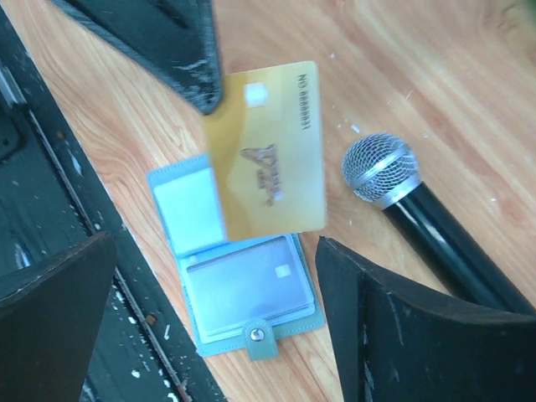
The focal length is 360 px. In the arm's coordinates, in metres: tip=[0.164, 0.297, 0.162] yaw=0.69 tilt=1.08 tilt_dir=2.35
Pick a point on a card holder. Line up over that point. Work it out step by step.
Card holder: pixel (245, 278)
Spot straight below the gripper: (253, 255)
Error right in the image ≈ -0.007 m
Error up in the image ≈ -0.018 m
Image right, in the arm's axes = (cos(yaw), sin(yaw)) = (cos(0.69), sin(0.69)) = (0.771, 0.637)
Image up, in the arm's axes = (-sin(yaw), cos(yaw)) = (-0.637, 0.771)
Move = error right × image right + error up × image up = -0.007 × (0.771, 0.637) + (-0.018) × (-0.637, 0.771) = (0.006, -0.018) m
Goal = tip + move = (0.164, 0.297) + (0.006, -0.018) = (0.170, 0.279) m
Distance to move = √(0.006² + (-0.018)²) = 0.019 m
Lined up already (within 0.02 m)? 0.019 < 0.02, so yes
